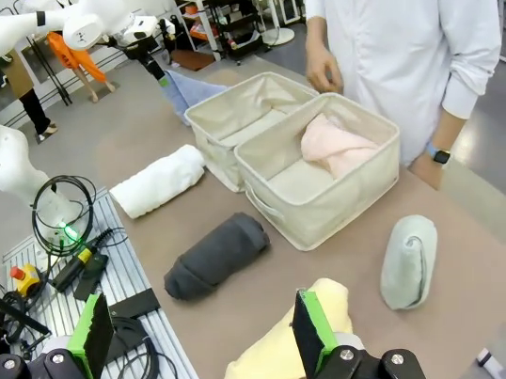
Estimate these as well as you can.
lens-to-yellow towel at column 264, row 372 distance - 432mm
lens-to-light blue towel at column 182, row 90 distance - 980mm
lens-to-dark grey towel at column 233, row 245 distance - 618mm
lens-to-metal plate at column 124, row 280 distance - 908mm
spatial distance the light blue towel at column 182, row 90 to the dark grey towel at column 233, row 245 - 558mm
the dark grey towel at column 233, row 245 grip opening - 84mm
physical length of the dark grey towel at column 233, row 245 - 209mm
